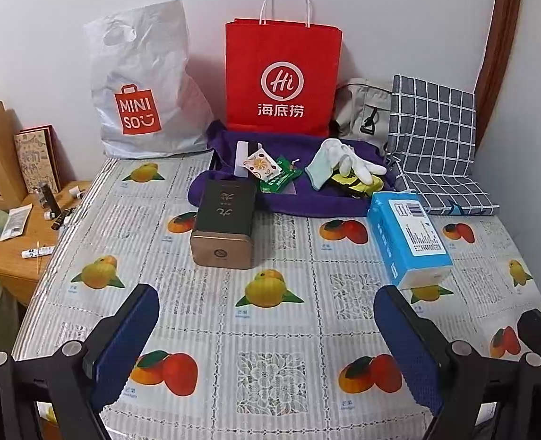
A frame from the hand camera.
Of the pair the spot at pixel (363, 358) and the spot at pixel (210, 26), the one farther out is the spot at pixel (210, 26).
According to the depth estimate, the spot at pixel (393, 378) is 11.7 inches from the camera.
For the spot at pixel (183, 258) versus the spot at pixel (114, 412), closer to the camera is the spot at pixel (114, 412).
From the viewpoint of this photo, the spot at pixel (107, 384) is 2.6 inches away.
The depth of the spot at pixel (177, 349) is 12.2 inches.
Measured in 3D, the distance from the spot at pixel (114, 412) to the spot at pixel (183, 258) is 9.4 inches.
